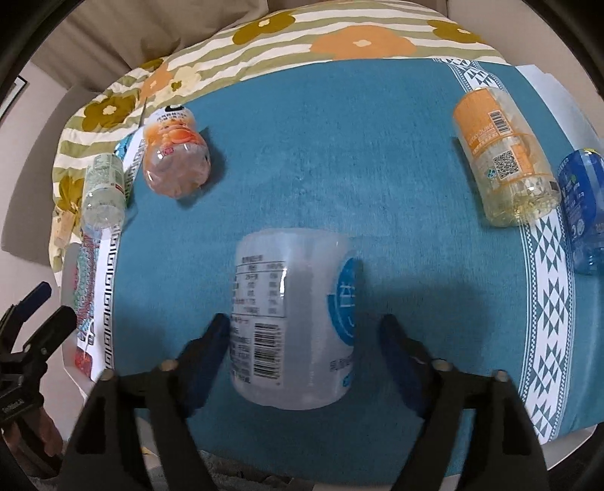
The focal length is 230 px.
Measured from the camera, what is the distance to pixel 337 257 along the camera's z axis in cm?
9.5

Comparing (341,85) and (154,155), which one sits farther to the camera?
(341,85)

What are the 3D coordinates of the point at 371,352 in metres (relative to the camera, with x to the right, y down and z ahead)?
(0.042, 0.058, 0.128)

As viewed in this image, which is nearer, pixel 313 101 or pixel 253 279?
pixel 253 279

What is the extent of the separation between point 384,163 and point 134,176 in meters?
0.297

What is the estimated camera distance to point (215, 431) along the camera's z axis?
0.457ft

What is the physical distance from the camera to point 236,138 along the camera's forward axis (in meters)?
0.193

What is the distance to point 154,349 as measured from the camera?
0.563ft

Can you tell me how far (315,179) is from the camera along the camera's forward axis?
161 mm

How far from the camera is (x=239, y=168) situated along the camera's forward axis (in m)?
0.183

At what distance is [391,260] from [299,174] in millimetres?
91

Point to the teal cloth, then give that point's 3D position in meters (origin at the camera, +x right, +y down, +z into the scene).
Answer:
(340,151), at (0.029, -0.080, 0.161)

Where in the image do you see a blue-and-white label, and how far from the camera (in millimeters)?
(294, 321), 85 millimeters

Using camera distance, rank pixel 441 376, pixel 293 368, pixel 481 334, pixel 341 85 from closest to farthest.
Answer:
pixel 441 376 → pixel 293 368 → pixel 481 334 → pixel 341 85

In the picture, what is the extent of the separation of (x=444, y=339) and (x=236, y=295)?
0.123m

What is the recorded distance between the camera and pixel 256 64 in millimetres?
504

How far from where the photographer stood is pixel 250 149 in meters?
0.184

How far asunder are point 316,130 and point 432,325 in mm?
169

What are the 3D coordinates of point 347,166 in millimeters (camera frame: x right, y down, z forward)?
(32, -66, 157)
